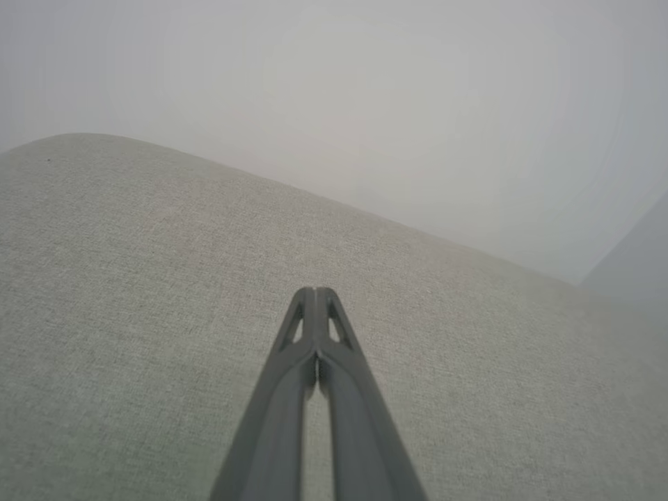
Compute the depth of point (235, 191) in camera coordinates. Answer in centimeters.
37.6 centimeters

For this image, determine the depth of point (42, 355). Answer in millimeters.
172 millimeters

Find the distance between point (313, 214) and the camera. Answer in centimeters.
38.5 centimeters

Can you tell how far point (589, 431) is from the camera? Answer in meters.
0.256 meters

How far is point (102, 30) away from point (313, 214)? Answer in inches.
17.9 inches

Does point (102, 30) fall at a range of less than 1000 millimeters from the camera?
yes

